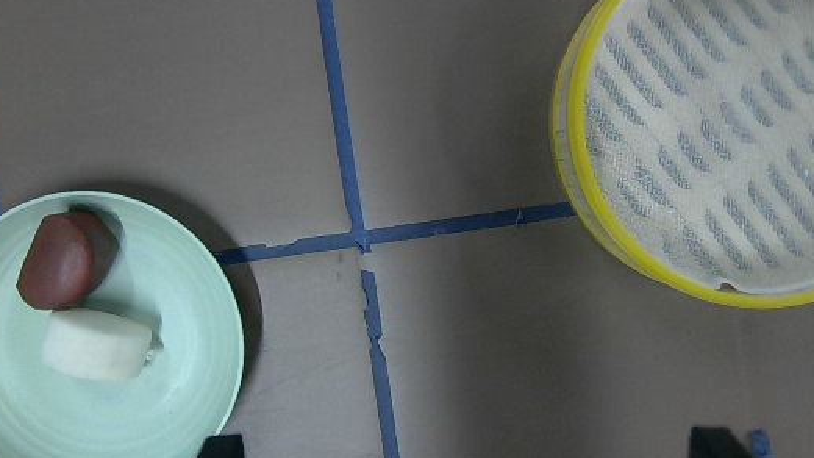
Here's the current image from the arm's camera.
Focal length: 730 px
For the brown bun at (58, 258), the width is 0.047 meters.
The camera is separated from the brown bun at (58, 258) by 0.458 meters.
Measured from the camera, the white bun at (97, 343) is 0.462 meters away.
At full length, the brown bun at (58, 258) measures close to 0.066 meters.
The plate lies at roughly 0.496 meters from the camera.
